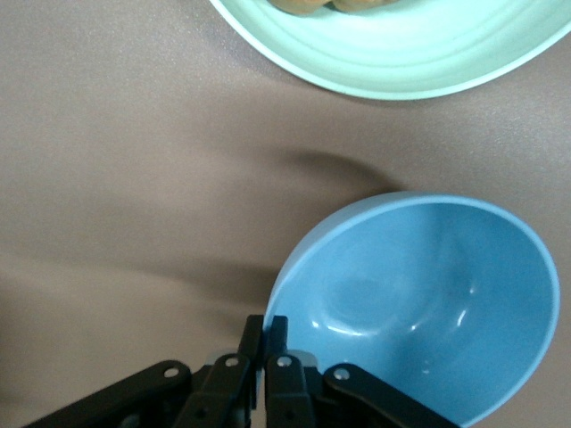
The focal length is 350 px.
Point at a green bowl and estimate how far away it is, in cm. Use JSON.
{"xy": [407, 49], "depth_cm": 16.1}
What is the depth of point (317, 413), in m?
0.108
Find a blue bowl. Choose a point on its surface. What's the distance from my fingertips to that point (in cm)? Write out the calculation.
Where the fingertips would meet: at (266, 348), depth ≈ 16.4 cm
Blue bowl: at (426, 290), depth ≈ 19.8 cm
Forward = object depth − fingertip depth = 19.8 − 16.4 = 3.4 cm
Right of the fingertips ≈ 9.0 cm
Down from the fingertips ≈ -2.1 cm
Straight-line distance = √(forward² + right² + down²) = √(3.4² + 9.0² + (-2.1)²) = 9.8 cm
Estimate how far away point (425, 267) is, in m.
0.193
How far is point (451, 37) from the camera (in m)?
0.159
